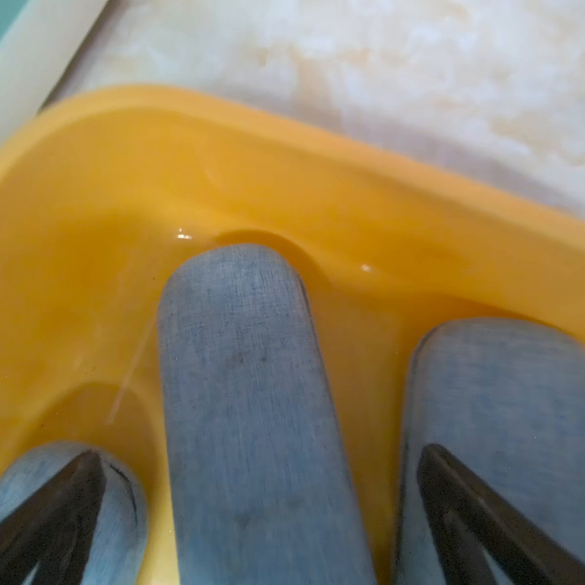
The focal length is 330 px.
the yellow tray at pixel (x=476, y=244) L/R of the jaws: Right.
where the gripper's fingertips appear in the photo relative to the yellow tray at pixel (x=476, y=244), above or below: Below.
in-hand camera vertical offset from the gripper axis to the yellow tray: Up by 5.1 cm.
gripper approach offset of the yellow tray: 3.9 cm.
